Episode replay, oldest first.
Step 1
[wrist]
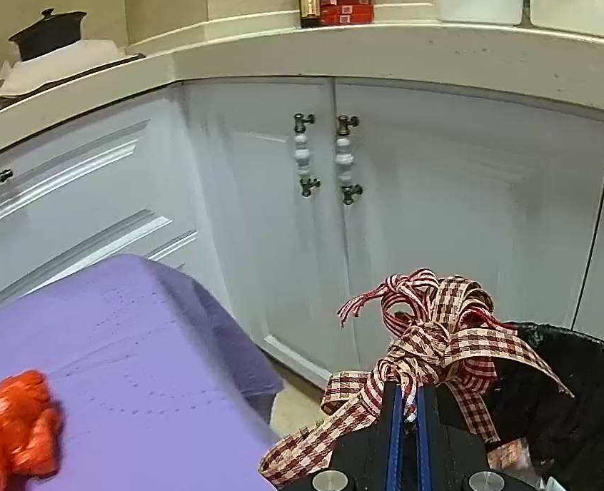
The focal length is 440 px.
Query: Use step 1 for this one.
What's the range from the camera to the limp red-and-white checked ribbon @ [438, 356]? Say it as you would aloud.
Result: Five inches.
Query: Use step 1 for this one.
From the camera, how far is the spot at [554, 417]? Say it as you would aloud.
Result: Fourteen inches.
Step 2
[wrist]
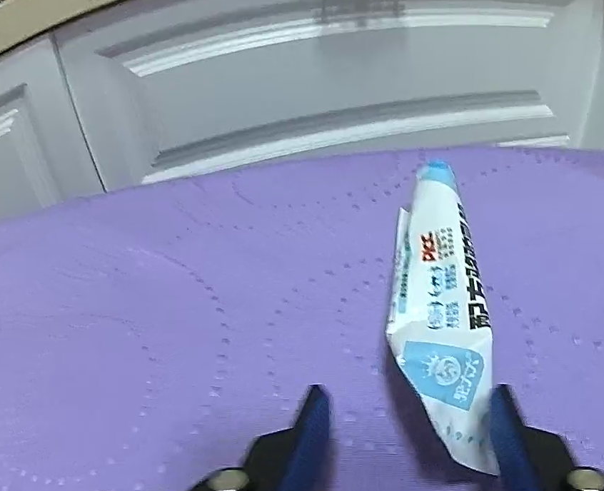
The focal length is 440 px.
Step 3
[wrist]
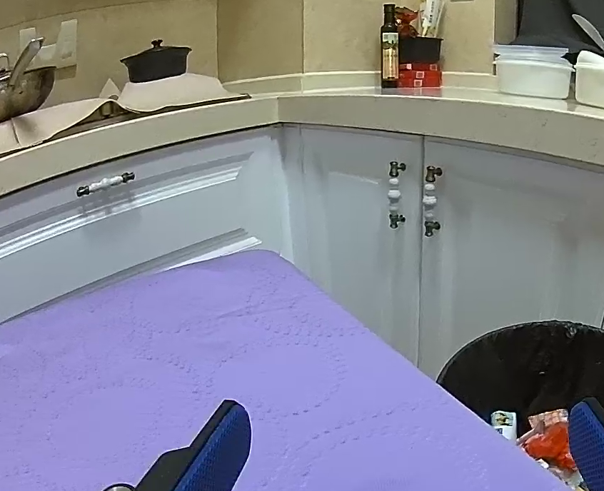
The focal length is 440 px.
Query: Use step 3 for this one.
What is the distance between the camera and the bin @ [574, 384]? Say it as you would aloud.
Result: Eighteen inches.
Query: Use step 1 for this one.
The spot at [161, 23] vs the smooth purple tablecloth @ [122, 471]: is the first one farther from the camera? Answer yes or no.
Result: Yes.
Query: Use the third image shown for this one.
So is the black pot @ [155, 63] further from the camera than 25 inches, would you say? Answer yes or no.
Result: Yes.
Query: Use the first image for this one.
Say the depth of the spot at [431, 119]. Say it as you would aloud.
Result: Eighteen inches.
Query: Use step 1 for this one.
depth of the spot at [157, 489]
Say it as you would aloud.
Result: Seven inches.
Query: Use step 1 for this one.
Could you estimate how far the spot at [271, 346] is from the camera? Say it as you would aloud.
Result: Thirty-nine inches.
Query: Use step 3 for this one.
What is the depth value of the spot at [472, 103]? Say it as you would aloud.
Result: Twenty-two inches.
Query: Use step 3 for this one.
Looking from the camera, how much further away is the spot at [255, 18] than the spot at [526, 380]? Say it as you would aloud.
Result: Twenty-eight inches.
